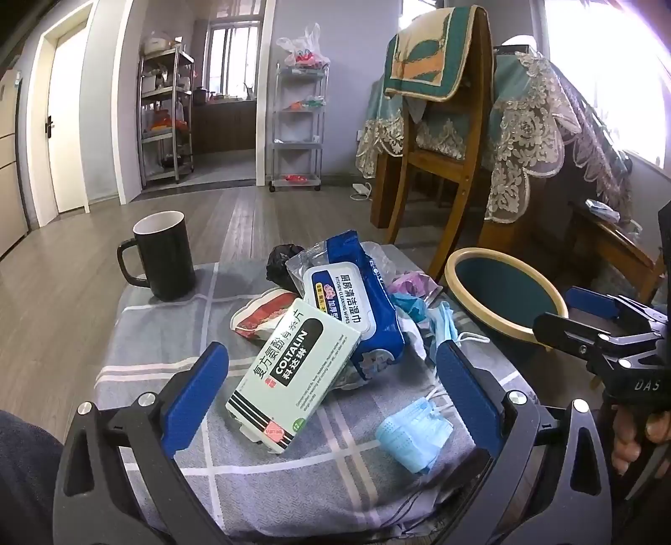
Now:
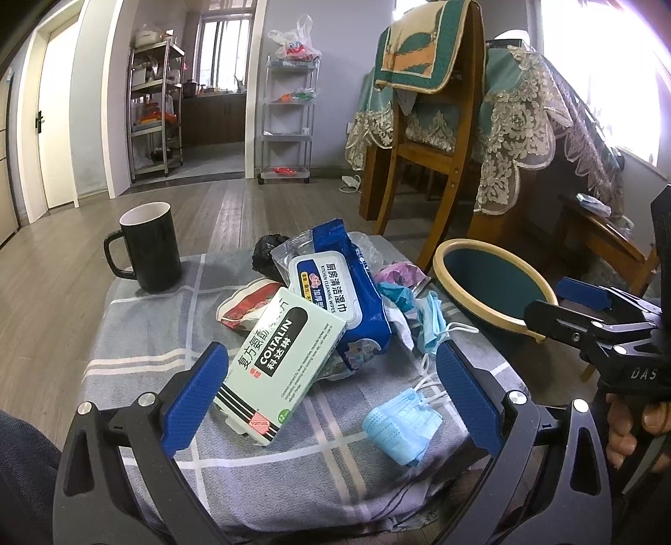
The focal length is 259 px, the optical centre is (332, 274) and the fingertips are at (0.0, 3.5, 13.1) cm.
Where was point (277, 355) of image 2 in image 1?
[292, 365]
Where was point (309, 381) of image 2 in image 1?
[324, 391]
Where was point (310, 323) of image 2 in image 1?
[325, 334]
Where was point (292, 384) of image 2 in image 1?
[307, 394]
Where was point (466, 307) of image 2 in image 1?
[478, 316]
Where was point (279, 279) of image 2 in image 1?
[293, 289]
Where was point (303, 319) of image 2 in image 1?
[318, 330]
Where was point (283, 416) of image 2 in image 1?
[297, 425]
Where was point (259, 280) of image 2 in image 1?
[273, 290]
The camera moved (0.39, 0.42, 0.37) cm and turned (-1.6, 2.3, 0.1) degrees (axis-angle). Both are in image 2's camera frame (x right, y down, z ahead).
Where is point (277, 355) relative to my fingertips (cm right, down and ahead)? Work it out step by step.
Match in image 1: (292, 365)
Lens distortion: small
Without the rotation = (292, 365) rotated by (1.6, -2.3, -0.1) degrees = (282, 358)
Shift in x = 282 − 277 = 5 px, too small to triangulate
Depth by eye ≈ 20.5 cm
Right of the camera ≈ -4.6 cm
Down from the camera ≈ 6.7 cm
From the fingertips = (right, down, depth) − fingertips = (-4.6, 6.7, 20.5) − (0.0, 3.5, 13.1) = (-4.6, 3.2, 7.4) cm
Would closing now pinch that exact spot? no
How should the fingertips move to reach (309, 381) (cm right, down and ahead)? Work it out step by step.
Match in image 1: (324, 391)
Lens distortion: small
Without the rotation = (324, 391) rotated by (1.6, -2.3, -0.1) degrees = (314, 383)
Shift in x = 314 − 309 = 5 px, too small to triangulate
Depth by eye ≈ 19.1 cm
Right of the camera ≈ -1.8 cm
Down from the camera ≈ 8.4 cm
From the fingertips = (right, down, depth) − fingertips = (-1.8, 8.4, 19.1) − (0.0, 3.5, 13.1) = (-1.8, 4.9, 6.0) cm
Would closing now pinch that exact spot? no
